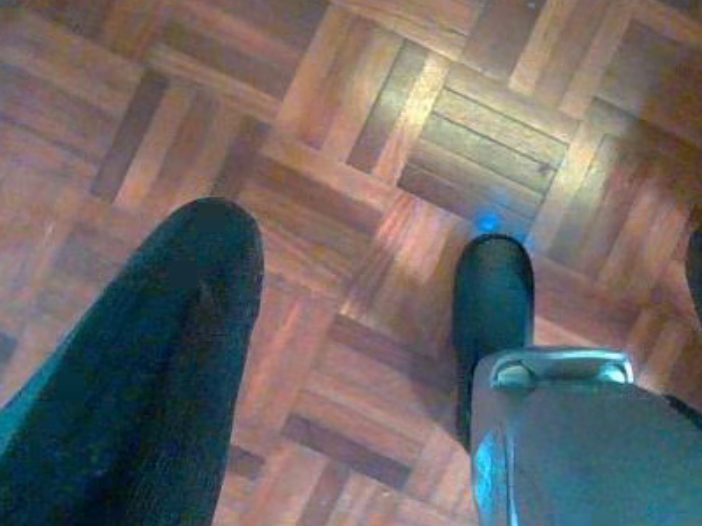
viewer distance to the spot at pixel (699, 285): 4.0 inches.
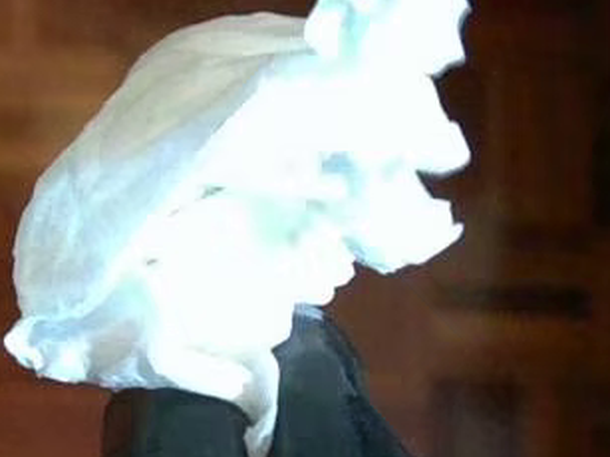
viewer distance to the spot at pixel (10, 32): 26.5 inches.
